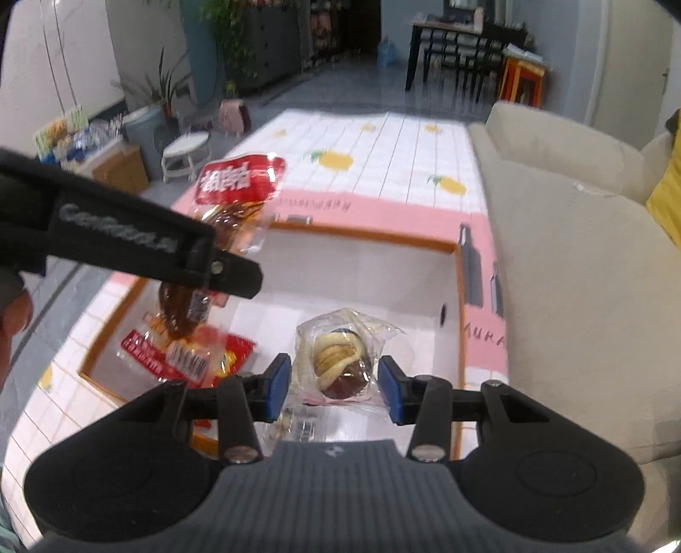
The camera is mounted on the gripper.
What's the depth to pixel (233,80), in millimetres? 2384 millimetres
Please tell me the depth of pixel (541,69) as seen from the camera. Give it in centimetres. 152.9 centimetres
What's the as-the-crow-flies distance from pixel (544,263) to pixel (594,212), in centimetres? 26.7 centimetres
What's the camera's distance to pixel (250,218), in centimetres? 15.3 centimetres
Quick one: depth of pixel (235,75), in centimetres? 234.3 centimetres
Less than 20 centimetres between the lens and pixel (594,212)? no
